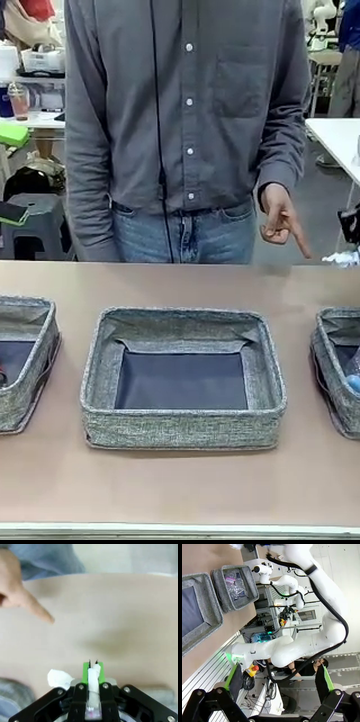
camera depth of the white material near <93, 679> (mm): 118
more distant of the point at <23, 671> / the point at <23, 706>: point at <23, 671>
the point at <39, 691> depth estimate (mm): 329
